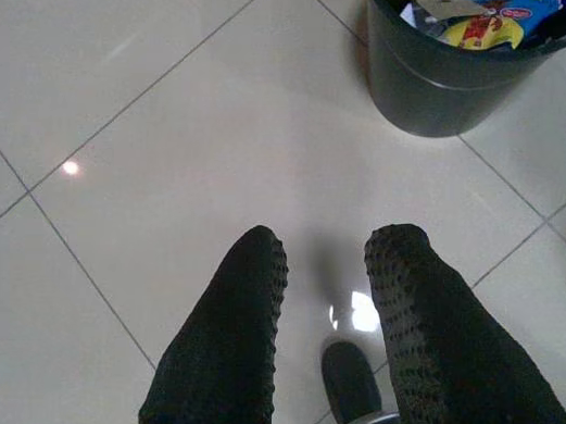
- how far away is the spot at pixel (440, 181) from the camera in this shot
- 0.650 meters
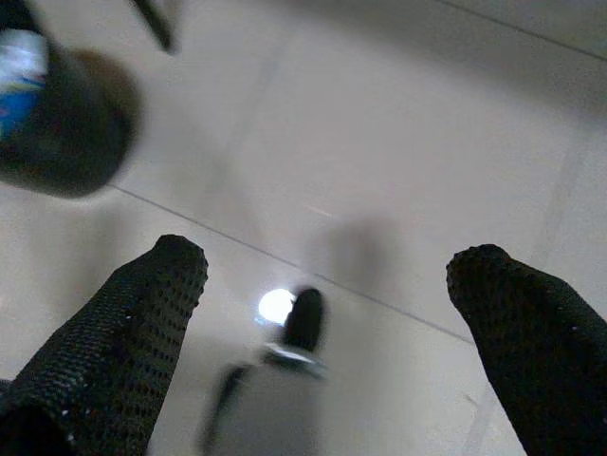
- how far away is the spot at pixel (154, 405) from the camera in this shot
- 0.071 meters
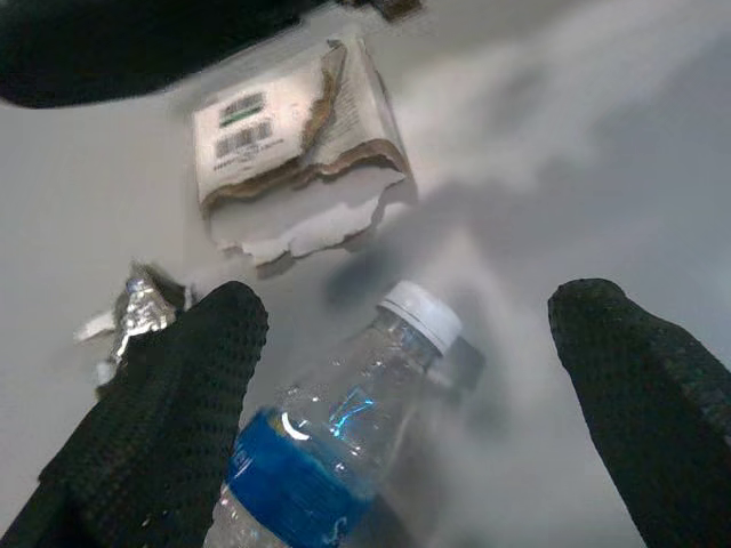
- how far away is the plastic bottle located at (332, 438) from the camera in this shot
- 0.146 meters
